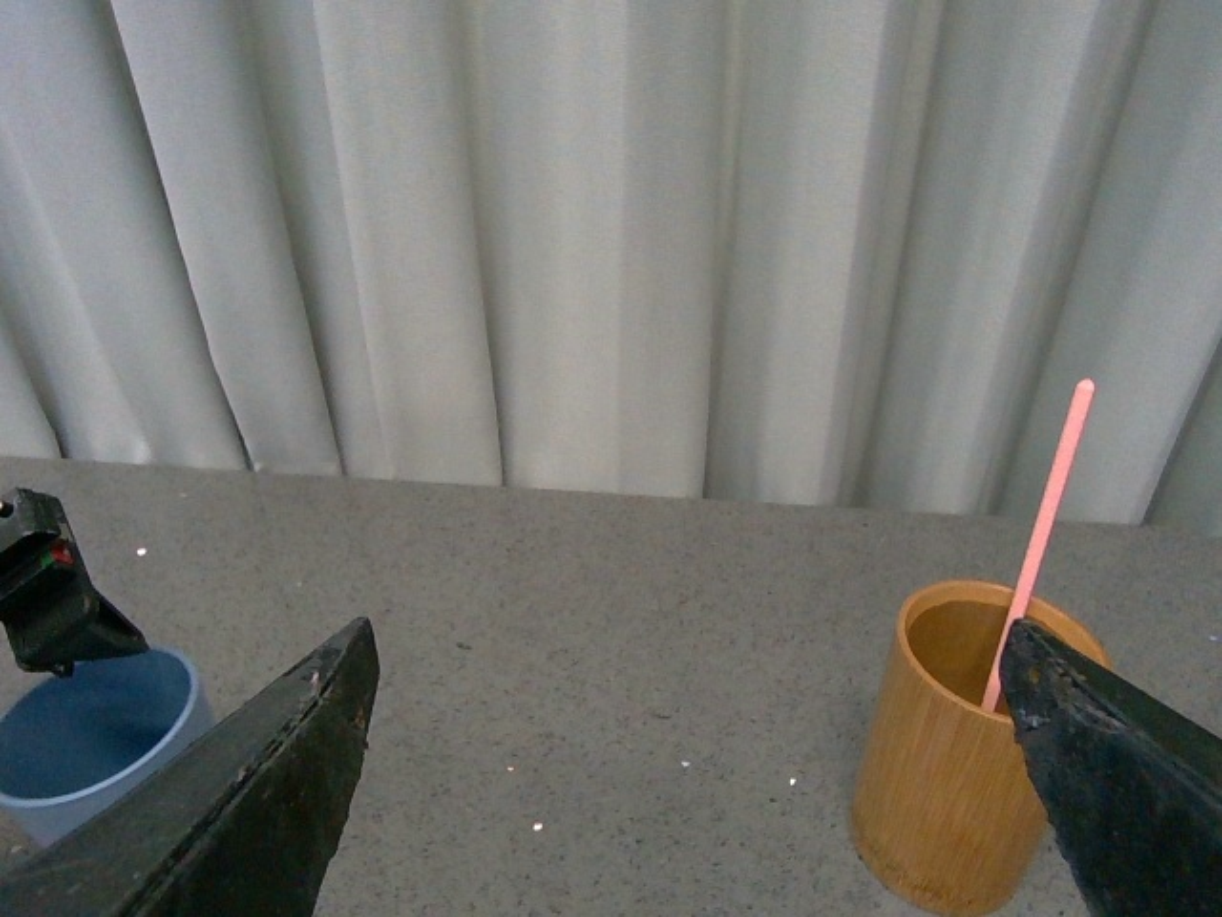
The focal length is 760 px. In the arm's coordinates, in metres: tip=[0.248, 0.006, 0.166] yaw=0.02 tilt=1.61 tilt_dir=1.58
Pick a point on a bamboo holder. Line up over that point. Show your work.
Bamboo holder: pixel (948, 812)
Where the gripper would land: below the picture
Gap right in the picture ≈ 0.124 m
Gap up in the picture ≈ 0.127 m
Picture right, in the arm's axes = (cos(yaw), sin(yaw)) = (cos(0.02), sin(0.02)) = (1.000, 0.020)
Picture up, in the arm's axes = (-sin(yaw), cos(yaw)) = (-0.020, 1.000)
Move = gap right · picture right + gap up · picture up = 0.124 · (1.000, 0.020) + 0.127 · (-0.020, 1.000) = (0.121, 0.129) m
Goal = tip + move = (0.248, 0.006) + (0.121, 0.129) = (0.369, 0.135) m
Distance to move = √(0.121² + 0.129²) = 0.177 m
Lined up before moving (within 0.02 m)? 0.177 ≥ 0.02, so no
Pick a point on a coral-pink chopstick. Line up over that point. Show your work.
Coral-pink chopstick: pixel (1062, 463)
Where the gripper would land: below the picture
Gap right in the picture ≈ 0.179 m
Gap up in the picture ≈ 0.201 m
Picture right, in the arm's axes = (cos(yaw), sin(yaw)) = (cos(0.02), sin(0.02)) = (1.000, 0.020)
Picture up, in the arm's axes = (-sin(yaw), cos(yaw)) = (-0.020, 1.000)
Move = gap right · picture right + gap up · picture up = 0.179 · (1.000, 0.020) + 0.201 · (-0.020, 1.000) = (0.175, 0.205) m
Goal = tip + move = (0.248, 0.006) + (0.175, 0.205) = (0.423, 0.211) m
Distance to move = √(0.175² + 0.205²) = 0.270 m
Lined up before moving (within 0.02 m)? 0.270 ≥ 0.02, so no
